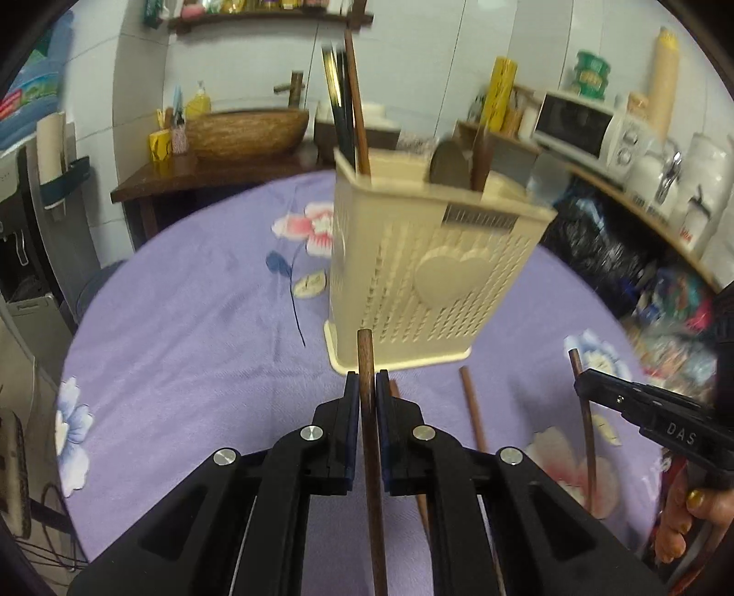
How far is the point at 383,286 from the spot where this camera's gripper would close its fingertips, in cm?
5.6

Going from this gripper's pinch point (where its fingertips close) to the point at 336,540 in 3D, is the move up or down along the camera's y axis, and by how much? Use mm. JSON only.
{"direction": "down", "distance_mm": 105}

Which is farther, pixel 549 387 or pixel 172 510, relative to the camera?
pixel 549 387

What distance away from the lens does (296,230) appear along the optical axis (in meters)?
0.36

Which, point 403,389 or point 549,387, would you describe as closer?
point 403,389

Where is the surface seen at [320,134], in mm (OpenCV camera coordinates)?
(-120, -437, 607)

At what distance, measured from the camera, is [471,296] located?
188 mm

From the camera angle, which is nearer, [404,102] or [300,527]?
[300,527]

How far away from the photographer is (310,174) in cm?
47.0

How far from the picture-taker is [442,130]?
1.07 meters

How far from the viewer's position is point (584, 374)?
14.4 cm

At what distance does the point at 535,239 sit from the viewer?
0.16 meters

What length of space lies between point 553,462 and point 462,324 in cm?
15.2

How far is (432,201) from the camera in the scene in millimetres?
127

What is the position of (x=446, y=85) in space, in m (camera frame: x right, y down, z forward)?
(0.340, -0.970, 0.907)

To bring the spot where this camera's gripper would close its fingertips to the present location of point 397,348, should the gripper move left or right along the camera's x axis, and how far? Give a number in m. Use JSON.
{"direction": "right", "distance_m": 0.023}

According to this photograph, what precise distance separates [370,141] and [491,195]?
526 millimetres

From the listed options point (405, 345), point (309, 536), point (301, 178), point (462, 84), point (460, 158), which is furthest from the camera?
point (462, 84)

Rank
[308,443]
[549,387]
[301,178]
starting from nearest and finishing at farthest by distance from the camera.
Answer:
[308,443], [549,387], [301,178]

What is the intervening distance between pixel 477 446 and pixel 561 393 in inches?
5.04

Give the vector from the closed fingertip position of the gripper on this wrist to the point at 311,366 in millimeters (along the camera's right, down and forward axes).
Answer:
(-44, 12, 87)

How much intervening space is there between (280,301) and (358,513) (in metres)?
0.20

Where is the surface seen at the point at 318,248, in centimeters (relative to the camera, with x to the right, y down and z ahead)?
(-6.1, -7.3, 34.1)

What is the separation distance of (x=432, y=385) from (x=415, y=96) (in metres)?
1.19

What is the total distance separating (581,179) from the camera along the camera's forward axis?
0.61 metres

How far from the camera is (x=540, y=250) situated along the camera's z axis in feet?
1.56

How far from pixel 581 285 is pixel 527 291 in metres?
0.18
